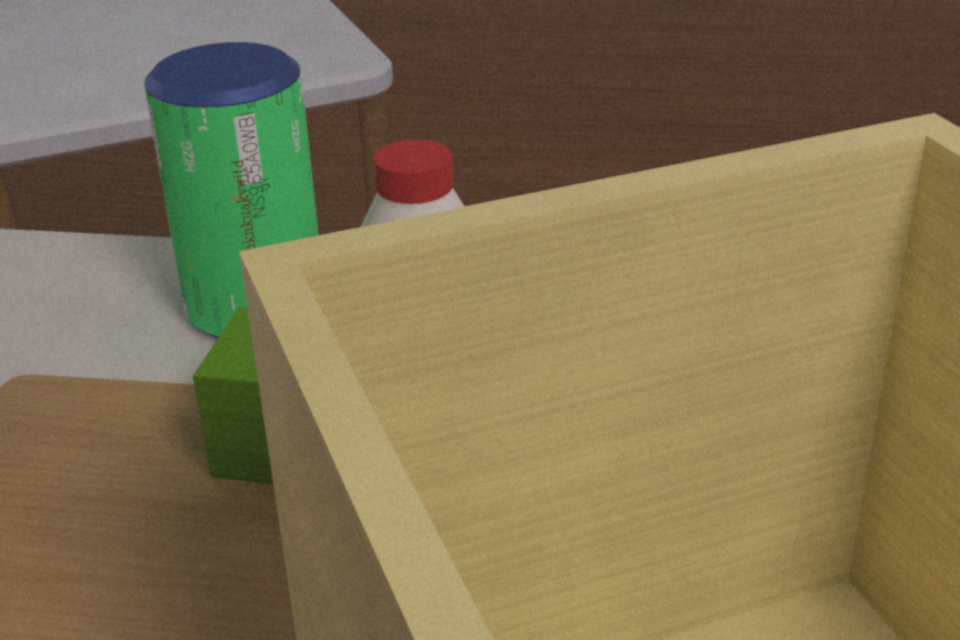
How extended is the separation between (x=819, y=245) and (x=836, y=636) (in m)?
0.141

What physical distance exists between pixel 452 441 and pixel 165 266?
342mm

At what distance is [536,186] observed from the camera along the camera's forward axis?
2.076 m

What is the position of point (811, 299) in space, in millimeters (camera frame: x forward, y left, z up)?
(366, -95, 6)

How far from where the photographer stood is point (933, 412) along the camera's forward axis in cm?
37.4

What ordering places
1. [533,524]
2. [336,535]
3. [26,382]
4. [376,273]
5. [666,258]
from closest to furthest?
[336,535] → [376,273] → [666,258] → [533,524] → [26,382]

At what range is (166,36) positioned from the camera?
138.3cm

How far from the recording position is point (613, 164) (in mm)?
2137

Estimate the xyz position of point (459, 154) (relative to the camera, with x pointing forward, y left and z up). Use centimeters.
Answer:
(218.6, 3.5, 28.3)

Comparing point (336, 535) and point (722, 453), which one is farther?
point (722, 453)

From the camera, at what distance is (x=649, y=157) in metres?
2.156

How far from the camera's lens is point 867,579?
0.429 metres

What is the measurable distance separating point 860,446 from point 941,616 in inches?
2.23

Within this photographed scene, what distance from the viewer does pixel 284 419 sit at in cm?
29.3

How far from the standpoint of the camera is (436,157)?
1.606 feet

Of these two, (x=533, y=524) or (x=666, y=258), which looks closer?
(x=666, y=258)

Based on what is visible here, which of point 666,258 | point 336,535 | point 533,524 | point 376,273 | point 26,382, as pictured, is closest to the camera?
point 336,535

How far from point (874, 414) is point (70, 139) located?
95.9 centimetres

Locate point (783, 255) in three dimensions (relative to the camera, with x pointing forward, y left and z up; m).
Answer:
(0.354, -0.084, 0.018)

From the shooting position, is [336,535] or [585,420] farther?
[585,420]

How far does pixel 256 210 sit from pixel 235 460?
4.49 inches

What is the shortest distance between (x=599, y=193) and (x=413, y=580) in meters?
0.144

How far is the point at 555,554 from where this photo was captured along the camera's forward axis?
15.02 inches
